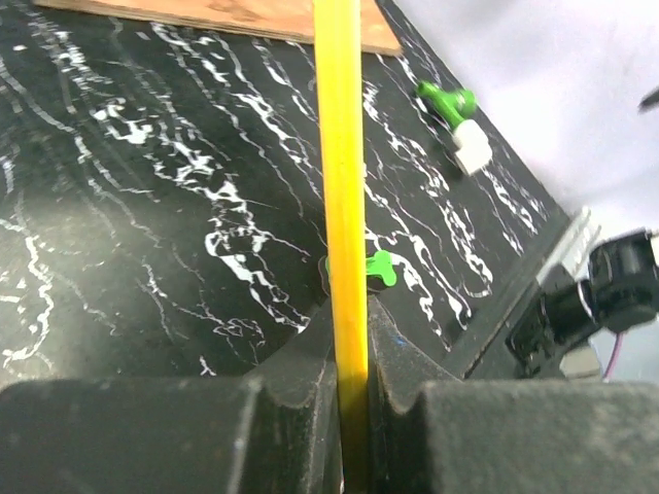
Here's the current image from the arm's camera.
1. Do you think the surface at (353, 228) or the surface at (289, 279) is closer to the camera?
The surface at (353, 228).
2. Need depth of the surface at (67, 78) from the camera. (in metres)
About 0.361 metres.
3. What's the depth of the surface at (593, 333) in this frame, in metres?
About 0.485 metres.
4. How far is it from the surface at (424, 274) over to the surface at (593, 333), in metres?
About 0.213 metres.
